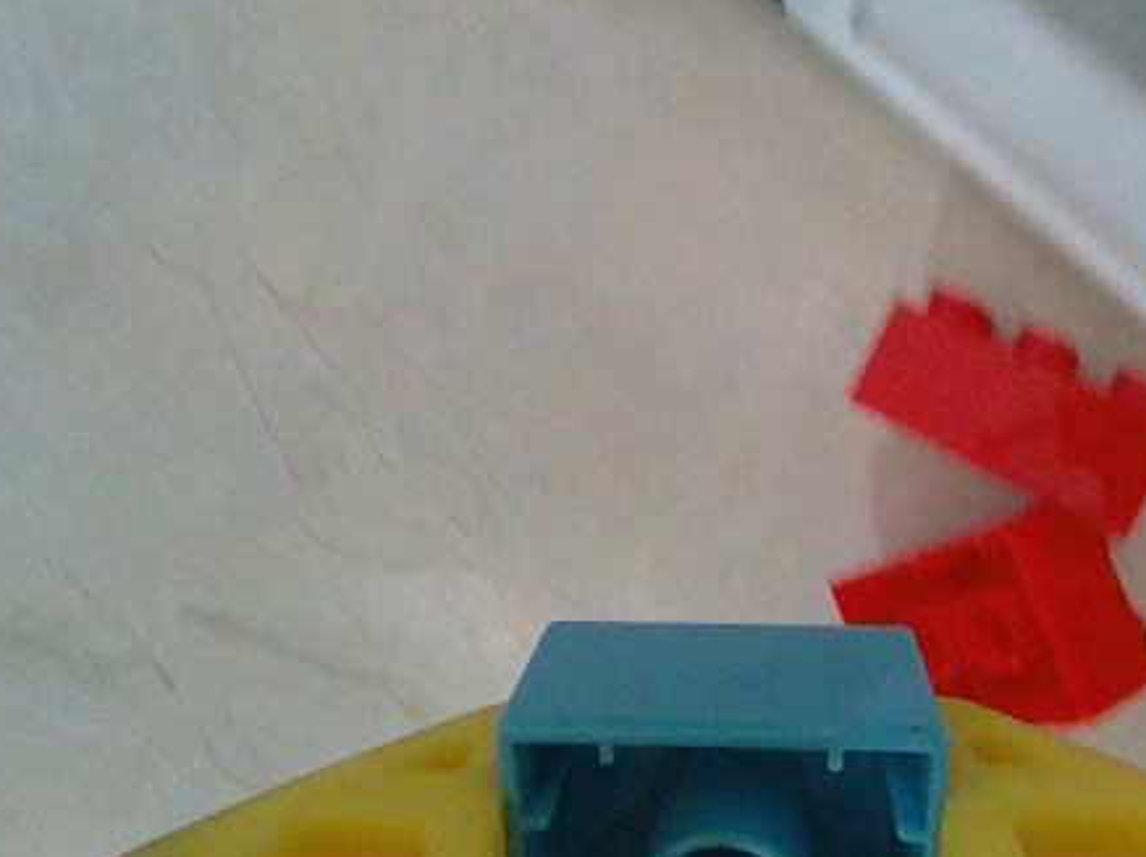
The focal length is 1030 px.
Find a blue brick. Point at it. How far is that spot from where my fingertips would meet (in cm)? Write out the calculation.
Where the fingertips would meet: at (722, 761), depth ≈ 9.3 cm
Blue brick: at (727, 790), depth ≈ 7.7 cm
Ahead = object depth - fingertip depth = 7.7 - 9.3 = -1.6 cm
Right of the fingertips ≈ 0.0 cm
Down from the fingertips ≈ -0.4 cm
Straight-line distance = √(ahead² + right² + down²) = √((-1.6)² + 0.0² + (-0.4)²) = 1.6 cm
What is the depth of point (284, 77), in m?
0.261
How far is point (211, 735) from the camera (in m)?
0.257
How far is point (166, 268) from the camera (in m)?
0.272
